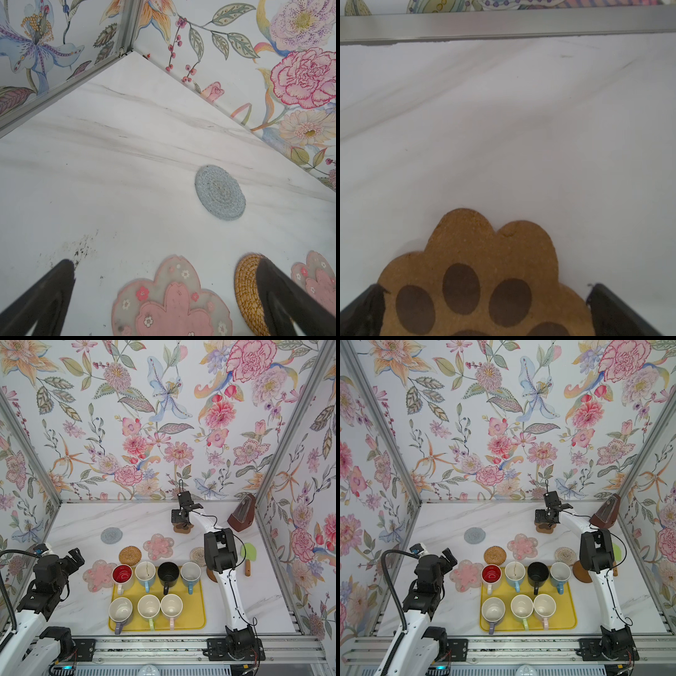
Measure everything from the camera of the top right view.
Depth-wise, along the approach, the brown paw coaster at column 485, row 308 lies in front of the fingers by 0.008 metres.
